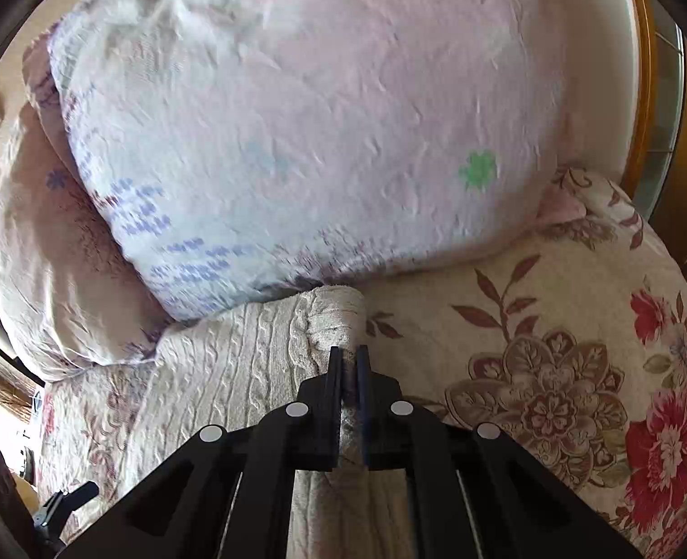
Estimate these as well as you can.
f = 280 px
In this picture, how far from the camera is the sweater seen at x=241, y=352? 18 cm.
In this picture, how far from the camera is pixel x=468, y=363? 17 cm.
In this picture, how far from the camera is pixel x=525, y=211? 18 cm.
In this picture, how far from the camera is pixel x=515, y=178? 13 cm.
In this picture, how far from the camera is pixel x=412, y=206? 14 cm.
